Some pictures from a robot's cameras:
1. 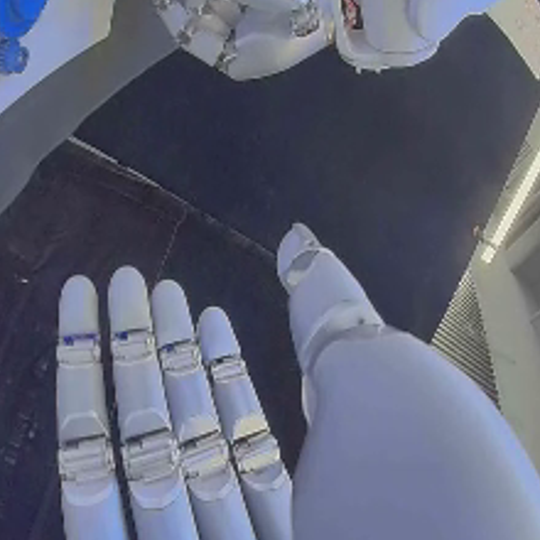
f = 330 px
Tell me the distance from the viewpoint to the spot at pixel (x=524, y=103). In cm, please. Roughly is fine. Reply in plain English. The distance from the camera to the spot at pixel (x=524, y=103) comes out to 95 cm.
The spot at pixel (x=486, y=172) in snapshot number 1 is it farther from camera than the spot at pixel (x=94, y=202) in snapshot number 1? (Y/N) Y
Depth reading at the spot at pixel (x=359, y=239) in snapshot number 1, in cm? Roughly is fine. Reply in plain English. The distance between the lens and the spot at pixel (x=359, y=239) in snapshot number 1 is 109 cm.
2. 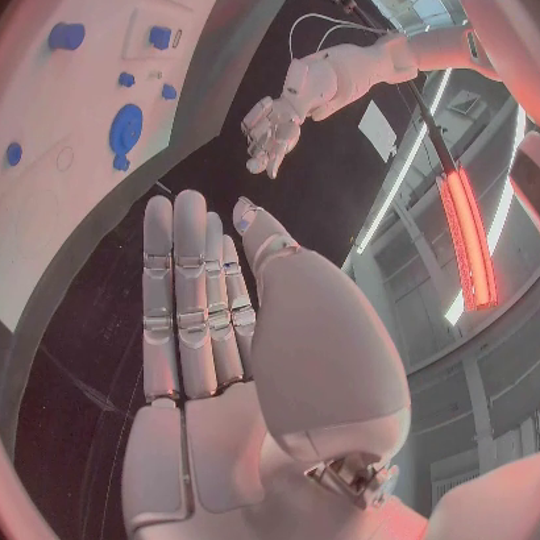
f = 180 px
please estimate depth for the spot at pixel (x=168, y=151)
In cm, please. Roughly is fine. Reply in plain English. Relative to the camera, the spot at pixel (x=168, y=151) sits at a depth of 35 cm.
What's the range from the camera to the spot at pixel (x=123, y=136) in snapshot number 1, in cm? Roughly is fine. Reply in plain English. The spot at pixel (x=123, y=136) in snapshot number 1 lies at roughly 96 cm from the camera.
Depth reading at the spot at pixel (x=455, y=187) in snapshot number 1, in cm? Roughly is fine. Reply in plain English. Seen from the camera, the spot at pixel (x=455, y=187) in snapshot number 1 lies at a depth of 105 cm.
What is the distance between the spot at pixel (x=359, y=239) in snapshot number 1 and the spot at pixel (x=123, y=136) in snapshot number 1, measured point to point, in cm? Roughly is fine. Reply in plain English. Between the spot at pixel (x=359, y=239) in snapshot number 1 and the spot at pixel (x=123, y=136) in snapshot number 1, the distance is 79 cm.
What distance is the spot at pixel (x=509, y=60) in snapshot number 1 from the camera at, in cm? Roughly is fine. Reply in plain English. The camera is separated from the spot at pixel (x=509, y=60) in snapshot number 1 by 90 cm.
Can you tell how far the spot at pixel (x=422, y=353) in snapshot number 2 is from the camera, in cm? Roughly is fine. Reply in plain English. The distance between the lens and the spot at pixel (x=422, y=353) in snapshot number 2 is 181 cm.
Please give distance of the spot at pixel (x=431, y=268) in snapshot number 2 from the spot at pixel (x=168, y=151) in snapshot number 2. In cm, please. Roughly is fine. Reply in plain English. The segment joining the spot at pixel (x=431, y=268) in snapshot number 2 and the spot at pixel (x=168, y=151) in snapshot number 2 has a length of 259 cm.
